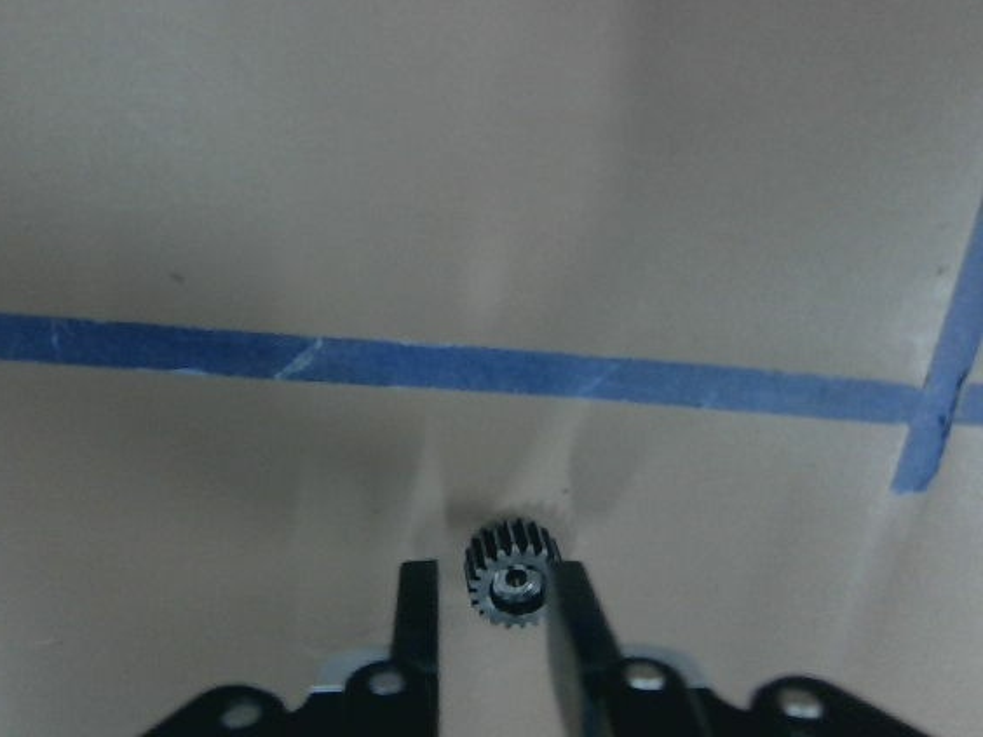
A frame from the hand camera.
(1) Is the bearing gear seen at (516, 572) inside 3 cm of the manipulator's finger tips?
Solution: Yes.
